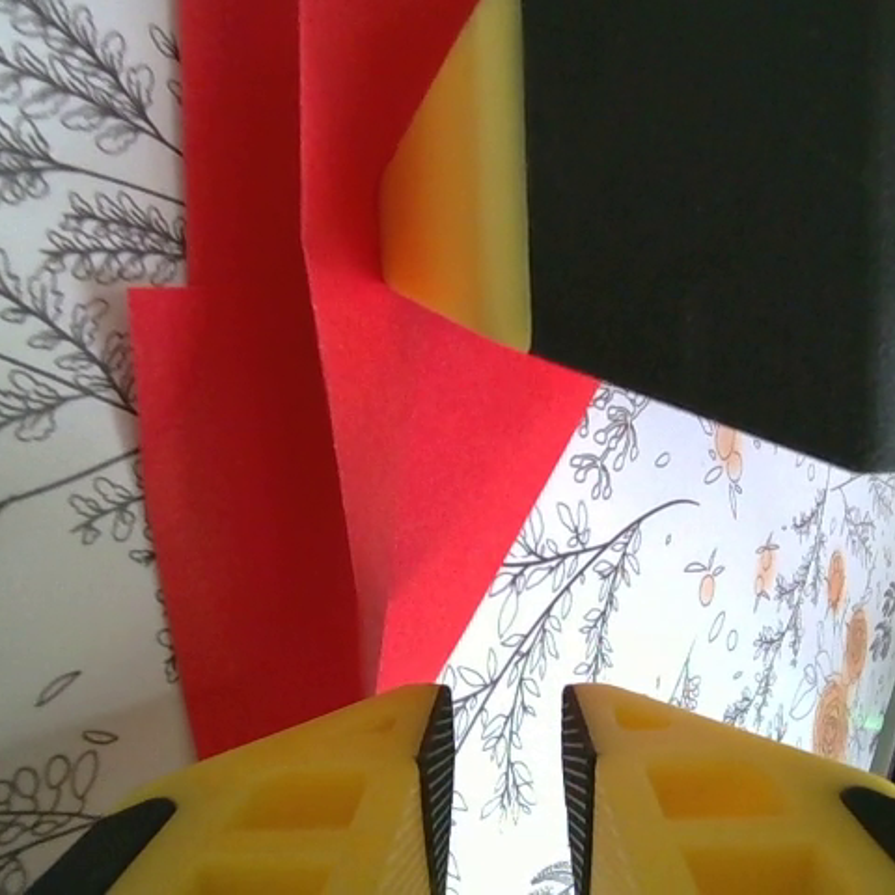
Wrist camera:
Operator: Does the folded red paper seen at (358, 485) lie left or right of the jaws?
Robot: left
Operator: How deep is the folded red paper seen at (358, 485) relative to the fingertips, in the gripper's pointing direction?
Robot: 1.0 inches
